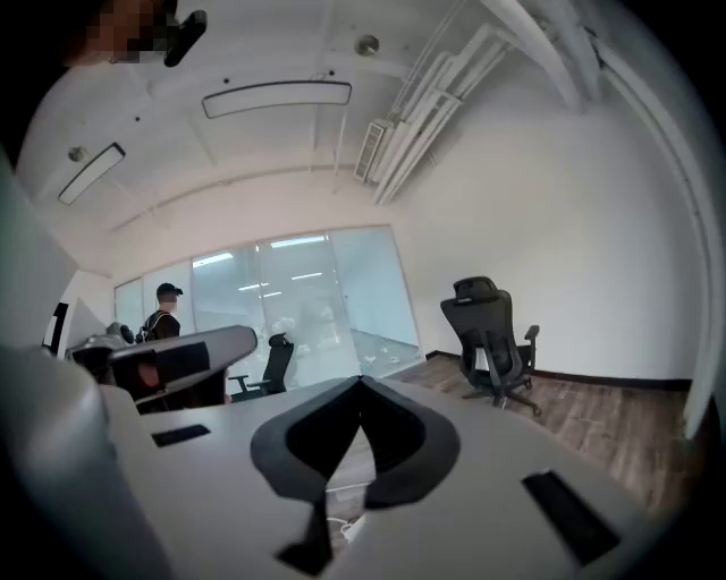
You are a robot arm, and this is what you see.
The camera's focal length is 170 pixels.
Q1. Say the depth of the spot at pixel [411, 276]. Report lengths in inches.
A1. 109 in

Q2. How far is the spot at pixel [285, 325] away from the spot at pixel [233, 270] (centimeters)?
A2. 112 cm

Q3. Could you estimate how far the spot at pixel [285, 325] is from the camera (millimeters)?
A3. 2200 mm

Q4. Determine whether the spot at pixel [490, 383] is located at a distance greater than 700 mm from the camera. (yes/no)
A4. yes

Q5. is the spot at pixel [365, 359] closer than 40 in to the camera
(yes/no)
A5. no

